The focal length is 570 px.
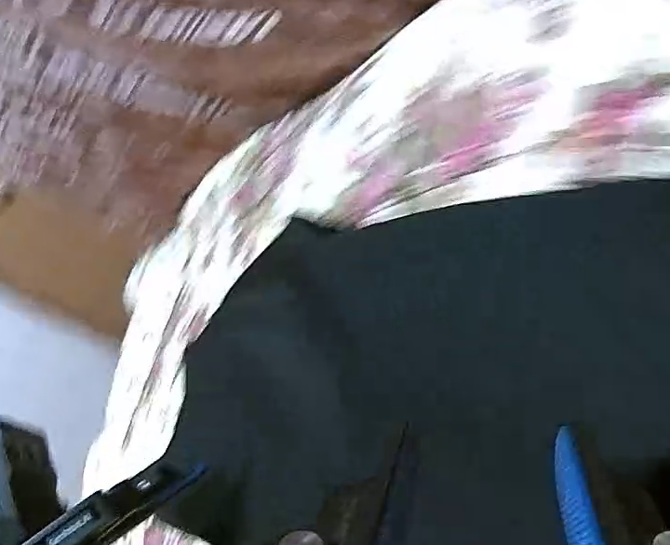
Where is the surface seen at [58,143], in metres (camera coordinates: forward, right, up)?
(0.840, -0.462, 0.202)

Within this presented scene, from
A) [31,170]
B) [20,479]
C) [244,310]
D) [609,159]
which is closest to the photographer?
[609,159]

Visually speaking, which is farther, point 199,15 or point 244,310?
point 199,15

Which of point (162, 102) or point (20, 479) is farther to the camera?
point (162, 102)

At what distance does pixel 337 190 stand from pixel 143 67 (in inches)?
15.45

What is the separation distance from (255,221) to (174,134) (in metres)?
0.268

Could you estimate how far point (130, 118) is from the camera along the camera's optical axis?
2.627ft

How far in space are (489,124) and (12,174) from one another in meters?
0.917

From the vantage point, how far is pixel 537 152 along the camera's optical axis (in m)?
0.286

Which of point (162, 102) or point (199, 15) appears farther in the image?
point (162, 102)

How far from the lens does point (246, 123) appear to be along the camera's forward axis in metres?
0.819

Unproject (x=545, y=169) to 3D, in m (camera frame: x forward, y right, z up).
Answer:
(0.274, 0.105, 0.053)

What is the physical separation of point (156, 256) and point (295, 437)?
903 mm

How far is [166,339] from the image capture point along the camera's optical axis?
2.686ft

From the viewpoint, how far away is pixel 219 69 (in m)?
0.693

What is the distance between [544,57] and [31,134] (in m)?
0.812

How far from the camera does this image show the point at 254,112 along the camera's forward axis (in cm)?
79.6

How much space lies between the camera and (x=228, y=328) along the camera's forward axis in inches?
19.06

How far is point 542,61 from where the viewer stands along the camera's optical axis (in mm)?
318

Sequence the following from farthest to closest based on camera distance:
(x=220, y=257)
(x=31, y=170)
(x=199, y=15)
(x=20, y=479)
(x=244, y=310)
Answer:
(x=31, y=170), (x=220, y=257), (x=199, y=15), (x=244, y=310), (x=20, y=479)

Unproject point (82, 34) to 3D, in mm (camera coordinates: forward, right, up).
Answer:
(645, -343, 296)

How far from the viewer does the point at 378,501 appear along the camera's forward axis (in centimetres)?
9.0

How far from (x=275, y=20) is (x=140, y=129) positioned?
0.321 m
